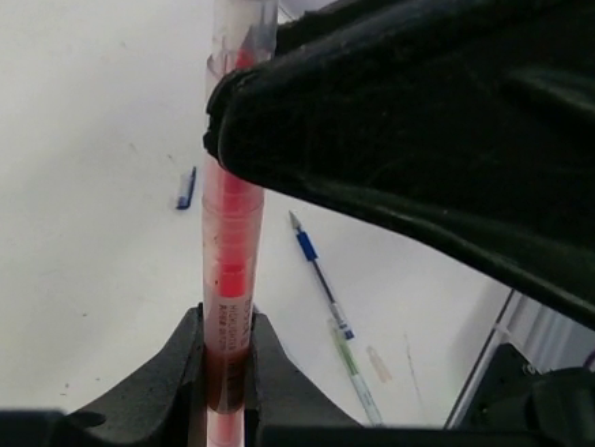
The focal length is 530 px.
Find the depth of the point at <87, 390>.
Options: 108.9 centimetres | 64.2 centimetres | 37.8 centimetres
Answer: 37.8 centimetres
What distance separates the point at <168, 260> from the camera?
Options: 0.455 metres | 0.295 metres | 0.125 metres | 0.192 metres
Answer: 0.455 metres
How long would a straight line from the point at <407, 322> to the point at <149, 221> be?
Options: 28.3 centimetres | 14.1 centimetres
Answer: 28.3 centimetres
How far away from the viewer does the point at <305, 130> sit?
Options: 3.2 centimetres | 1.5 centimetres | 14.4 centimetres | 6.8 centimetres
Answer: 6.8 centimetres
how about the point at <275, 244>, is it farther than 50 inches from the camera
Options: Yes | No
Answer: No
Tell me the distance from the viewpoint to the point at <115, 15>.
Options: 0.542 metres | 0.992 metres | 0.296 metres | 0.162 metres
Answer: 0.542 metres
